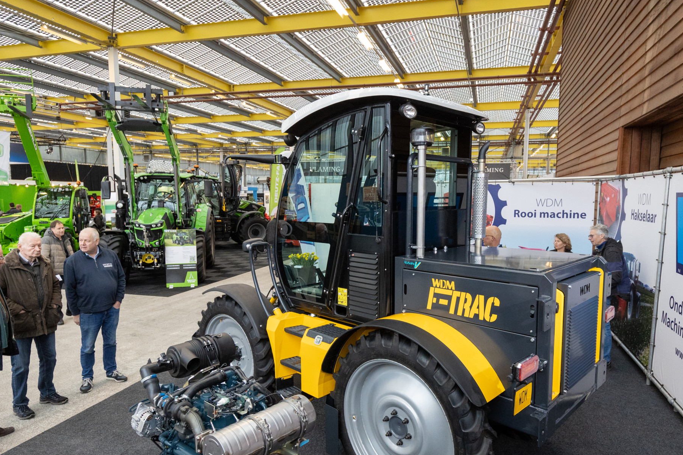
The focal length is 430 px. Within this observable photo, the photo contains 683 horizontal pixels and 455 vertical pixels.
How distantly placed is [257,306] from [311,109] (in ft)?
5.41

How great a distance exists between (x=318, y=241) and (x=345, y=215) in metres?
0.40

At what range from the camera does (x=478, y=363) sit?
85.3 inches

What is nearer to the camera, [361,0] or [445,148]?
[445,148]

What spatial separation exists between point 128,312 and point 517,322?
6.51 meters

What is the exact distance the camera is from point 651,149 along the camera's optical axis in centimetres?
522

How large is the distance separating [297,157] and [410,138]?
37.4 inches

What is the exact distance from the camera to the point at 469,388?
6.65 ft

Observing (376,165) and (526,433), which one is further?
(376,165)

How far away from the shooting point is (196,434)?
79.8 inches

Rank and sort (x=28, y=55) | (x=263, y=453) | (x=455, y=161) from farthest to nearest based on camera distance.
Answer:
(x=28, y=55) → (x=455, y=161) → (x=263, y=453)

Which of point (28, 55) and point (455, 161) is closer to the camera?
point (455, 161)

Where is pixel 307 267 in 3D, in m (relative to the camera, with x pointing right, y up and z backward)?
(-0.26, -0.31, -3.32)

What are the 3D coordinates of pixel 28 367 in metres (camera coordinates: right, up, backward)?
(-2.54, -1.14, -3.62)

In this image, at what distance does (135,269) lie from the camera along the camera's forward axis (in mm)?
10527

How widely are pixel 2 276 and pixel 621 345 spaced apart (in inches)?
247

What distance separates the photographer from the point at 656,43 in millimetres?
4447

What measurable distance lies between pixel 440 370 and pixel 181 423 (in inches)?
52.7

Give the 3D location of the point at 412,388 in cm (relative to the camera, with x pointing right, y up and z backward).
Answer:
(40, -89, -236)

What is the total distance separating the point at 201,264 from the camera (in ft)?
30.9

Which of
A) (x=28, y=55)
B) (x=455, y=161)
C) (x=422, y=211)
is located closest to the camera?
(x=422, y=211)

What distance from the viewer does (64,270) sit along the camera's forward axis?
12.7 ft

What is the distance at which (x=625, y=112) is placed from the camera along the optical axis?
5.27 metres
